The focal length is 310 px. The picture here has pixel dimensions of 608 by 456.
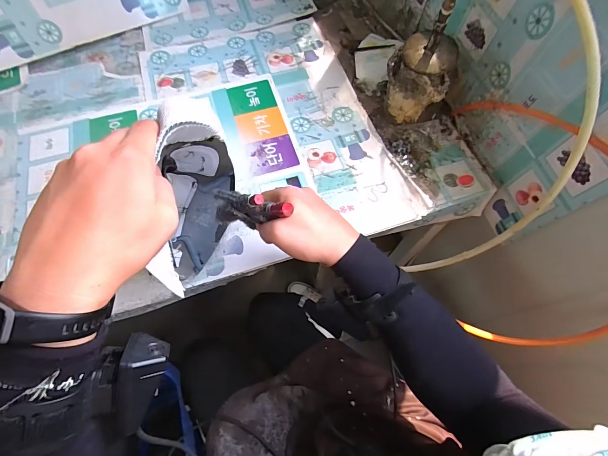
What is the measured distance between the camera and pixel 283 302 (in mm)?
739

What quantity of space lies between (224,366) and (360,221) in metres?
0.440

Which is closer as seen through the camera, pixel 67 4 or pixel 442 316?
pixel 442 316

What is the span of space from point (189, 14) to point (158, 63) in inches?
6.98

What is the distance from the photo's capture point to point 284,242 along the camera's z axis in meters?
0.316

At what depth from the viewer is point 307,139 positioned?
567 mm

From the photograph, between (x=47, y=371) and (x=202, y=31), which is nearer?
(x=47, y=371)

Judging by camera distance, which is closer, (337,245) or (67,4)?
(337,245)

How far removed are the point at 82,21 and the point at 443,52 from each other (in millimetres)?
717

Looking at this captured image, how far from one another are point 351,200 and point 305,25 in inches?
17.86

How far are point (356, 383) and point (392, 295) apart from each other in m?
0.323

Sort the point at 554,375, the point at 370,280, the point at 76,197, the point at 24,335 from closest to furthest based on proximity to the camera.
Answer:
the point at 24,335
the point at 76,197
the point at 370,280
the point at 554,375

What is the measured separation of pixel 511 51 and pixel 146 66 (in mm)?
665

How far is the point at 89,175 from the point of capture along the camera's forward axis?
0.657 feet

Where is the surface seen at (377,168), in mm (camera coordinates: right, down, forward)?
(128, -104, 538)

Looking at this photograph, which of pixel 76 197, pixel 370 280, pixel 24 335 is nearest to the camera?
pixel 24 335

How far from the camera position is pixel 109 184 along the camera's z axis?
200 millimetres

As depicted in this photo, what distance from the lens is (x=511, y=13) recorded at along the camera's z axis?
1.424 ft

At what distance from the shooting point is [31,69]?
0.631 metres

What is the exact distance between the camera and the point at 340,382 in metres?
0.563

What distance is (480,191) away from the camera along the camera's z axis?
523 millimetres

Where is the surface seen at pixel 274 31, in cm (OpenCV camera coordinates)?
(-6.4, -43.6, 68.8)

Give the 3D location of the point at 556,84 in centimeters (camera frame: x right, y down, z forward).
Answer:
(33.2, -18.9, 40.7)
